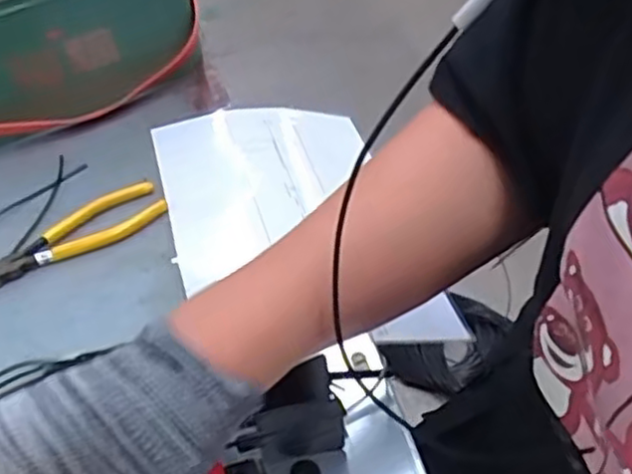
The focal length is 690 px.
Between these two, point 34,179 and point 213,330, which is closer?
point 213,330

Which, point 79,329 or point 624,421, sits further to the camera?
point 79,329

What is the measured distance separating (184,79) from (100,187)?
17.2 cm

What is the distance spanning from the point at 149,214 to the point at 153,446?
0.36m

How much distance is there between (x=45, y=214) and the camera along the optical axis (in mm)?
588

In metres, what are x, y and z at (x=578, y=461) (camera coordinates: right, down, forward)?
(0.125, 0.106, 0.329)

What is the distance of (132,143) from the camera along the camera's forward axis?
0.65 metres

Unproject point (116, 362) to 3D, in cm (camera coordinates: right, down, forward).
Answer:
(-7.5, 4.7, 25.7)

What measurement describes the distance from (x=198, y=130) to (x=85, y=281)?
19.6cm

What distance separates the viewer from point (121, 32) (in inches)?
26.62

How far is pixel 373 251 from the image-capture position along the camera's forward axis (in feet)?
1.09

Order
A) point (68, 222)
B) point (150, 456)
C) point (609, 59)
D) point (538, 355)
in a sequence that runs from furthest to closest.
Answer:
1. point (68, 222)
2. point (538, 355)
3. point (609, 59)
4. point (150, 456)

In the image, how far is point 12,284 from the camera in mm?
536

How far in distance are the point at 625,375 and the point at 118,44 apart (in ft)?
1.93

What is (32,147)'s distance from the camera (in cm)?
65.9

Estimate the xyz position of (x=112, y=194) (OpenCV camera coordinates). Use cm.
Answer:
(-17.5, -3.6, 59.2)

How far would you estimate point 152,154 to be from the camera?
0.63 metres

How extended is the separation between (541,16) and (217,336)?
7.70 inches

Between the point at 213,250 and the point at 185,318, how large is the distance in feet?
1.08

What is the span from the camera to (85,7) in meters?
0.63

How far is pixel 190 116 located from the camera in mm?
674

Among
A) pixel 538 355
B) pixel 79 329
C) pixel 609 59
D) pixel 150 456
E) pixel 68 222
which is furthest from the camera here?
pixel 68 222

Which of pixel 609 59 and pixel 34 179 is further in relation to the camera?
pixel 34 179
